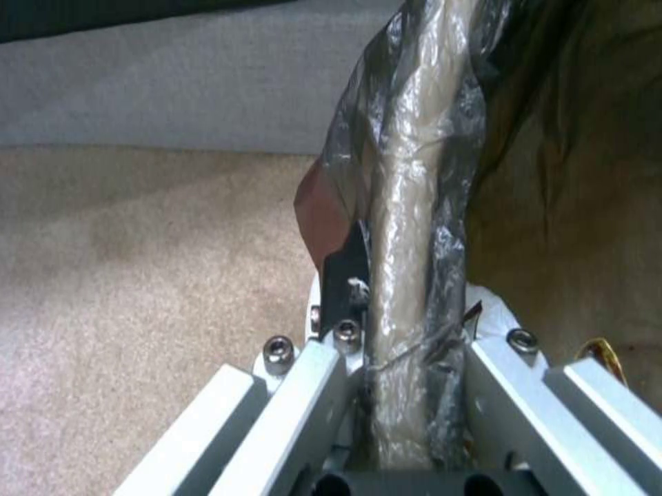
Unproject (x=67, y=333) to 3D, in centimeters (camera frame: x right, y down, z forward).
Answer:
(-32.7, 7.7, 41.4)

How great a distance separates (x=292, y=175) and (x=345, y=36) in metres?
0.171

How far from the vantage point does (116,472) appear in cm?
36.5

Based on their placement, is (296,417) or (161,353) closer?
(296,417)

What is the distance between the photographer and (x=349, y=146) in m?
0.145

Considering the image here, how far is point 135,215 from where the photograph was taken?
0.463m

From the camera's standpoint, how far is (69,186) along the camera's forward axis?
472 mm

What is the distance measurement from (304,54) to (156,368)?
12.83 inches

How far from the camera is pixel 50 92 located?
411 millimetres

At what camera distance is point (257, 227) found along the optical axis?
45.9 cm

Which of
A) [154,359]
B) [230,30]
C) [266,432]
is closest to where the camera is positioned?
[266,432]

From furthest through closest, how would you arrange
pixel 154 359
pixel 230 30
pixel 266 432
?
pixel 154 359
pixel 230 30
pixel 266 432

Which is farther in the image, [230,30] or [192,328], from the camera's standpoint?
[192,328]

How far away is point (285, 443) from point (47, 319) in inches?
19.40

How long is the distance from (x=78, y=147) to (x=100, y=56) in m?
0.170

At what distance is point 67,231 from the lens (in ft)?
1.491

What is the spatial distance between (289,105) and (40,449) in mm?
411

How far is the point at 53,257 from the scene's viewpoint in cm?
44.4

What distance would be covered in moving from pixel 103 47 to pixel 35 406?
12.49 inches

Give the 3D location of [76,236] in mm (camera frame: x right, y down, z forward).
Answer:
(-346, -15, 453)

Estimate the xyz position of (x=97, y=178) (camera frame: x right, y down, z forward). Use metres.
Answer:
(-0.333, -0.079, 0.476)

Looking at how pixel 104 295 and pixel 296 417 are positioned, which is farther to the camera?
pixel 104 295

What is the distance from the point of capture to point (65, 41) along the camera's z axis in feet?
1.173
